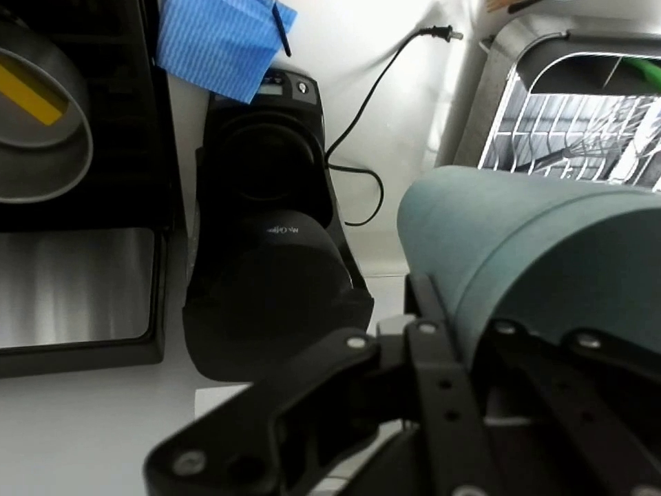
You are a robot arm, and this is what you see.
What is the depth value of point (458, 455)?
Roughly 3.0 inches.
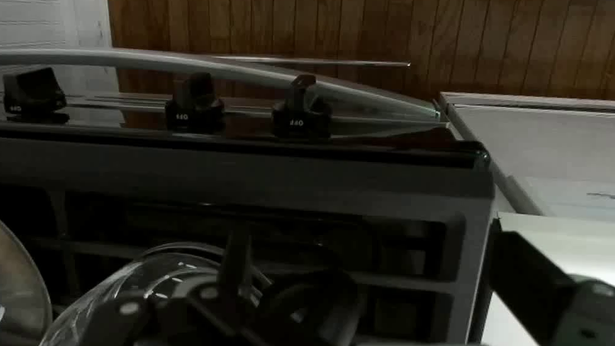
What is the depth value of point (92, 164)?
Roughly 11.5 inches.
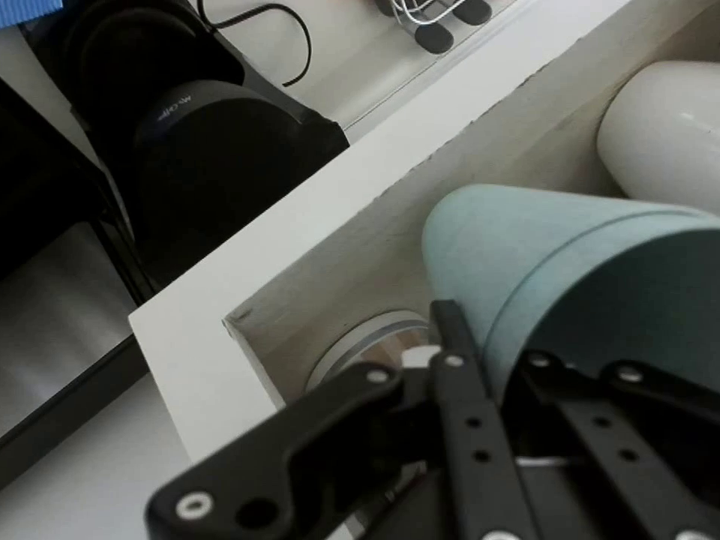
What is the depth value of point (12, 76)?
Roughly 23.4 inches.
